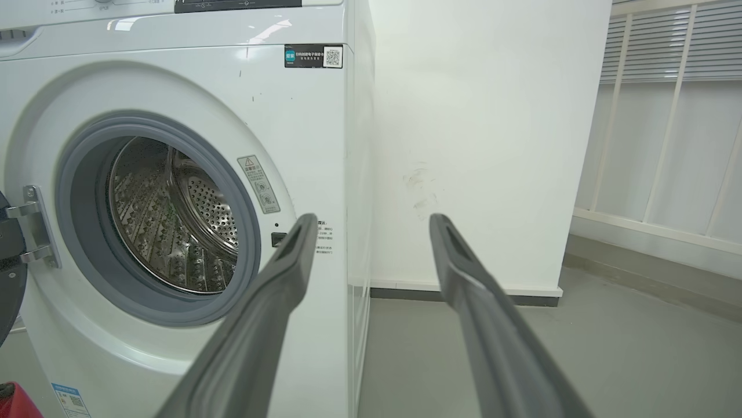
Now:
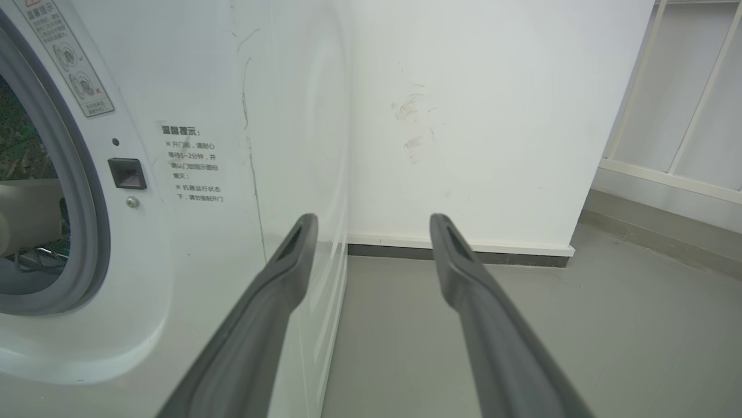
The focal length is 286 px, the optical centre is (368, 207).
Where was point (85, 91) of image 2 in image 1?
[266, 202]
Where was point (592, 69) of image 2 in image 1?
[554, 148]
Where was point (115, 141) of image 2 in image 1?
[276, 224]
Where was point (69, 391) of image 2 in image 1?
hidden
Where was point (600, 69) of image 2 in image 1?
[560, 148]
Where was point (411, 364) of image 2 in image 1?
[426, 384]
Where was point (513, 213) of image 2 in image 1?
[505, 260]
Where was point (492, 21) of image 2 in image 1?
[475, 118]
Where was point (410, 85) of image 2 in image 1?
[417, 162]
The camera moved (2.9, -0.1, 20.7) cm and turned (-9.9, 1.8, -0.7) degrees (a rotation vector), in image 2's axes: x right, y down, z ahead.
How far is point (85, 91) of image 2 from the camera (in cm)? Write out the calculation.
In image 1: (266, 202)
Lens distortion: too large to triangulate
Depth by eye ~ 17.3 cm
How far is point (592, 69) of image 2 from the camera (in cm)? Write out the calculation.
In image 1: (554, 148)
Lens distortion: too large to triangulate
Depth by eye ~ 66.3 cm
